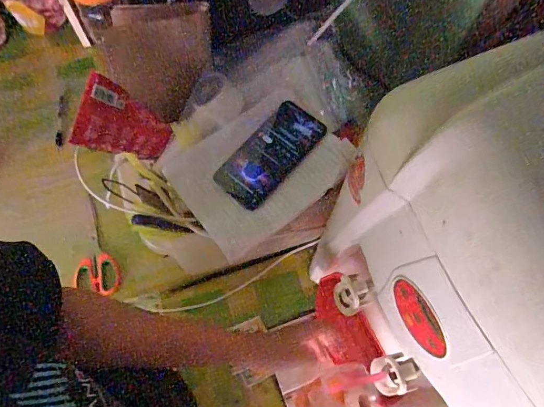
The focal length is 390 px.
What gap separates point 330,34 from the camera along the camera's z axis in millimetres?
522

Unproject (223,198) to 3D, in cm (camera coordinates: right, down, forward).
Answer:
(-6.5, -0.7, 51.7)

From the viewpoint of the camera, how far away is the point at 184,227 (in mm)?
492

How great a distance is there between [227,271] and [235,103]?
31.1cm

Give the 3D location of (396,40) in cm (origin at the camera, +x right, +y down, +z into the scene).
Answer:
(16.2, -21.3, 52.7)

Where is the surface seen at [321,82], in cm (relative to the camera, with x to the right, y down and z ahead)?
(6.9, -17.0, 55.9)

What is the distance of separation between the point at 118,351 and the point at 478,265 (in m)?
0.395

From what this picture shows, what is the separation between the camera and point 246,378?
62.8 centimetres

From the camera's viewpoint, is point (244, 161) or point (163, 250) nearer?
point (244, 161)

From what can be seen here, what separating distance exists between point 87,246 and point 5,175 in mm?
200

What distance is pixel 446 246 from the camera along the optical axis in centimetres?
25.1

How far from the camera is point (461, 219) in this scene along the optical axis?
0.243 meters

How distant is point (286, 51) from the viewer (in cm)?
54.1

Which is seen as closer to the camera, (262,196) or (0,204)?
(262,196)

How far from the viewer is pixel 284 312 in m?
0.669

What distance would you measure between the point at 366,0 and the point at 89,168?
56.4 cm

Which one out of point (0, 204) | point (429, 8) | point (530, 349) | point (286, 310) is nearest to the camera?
point (530, 349)

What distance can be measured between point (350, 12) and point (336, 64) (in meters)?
0.069

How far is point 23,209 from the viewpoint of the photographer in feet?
2.458

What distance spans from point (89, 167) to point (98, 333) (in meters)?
0.412

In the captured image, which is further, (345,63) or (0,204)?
(0,204)

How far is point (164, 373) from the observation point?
1.533 ft

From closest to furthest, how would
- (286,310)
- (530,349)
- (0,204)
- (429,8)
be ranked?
1. (530,349)
2. (429,8)
3. (286,310)
4. (0,204)
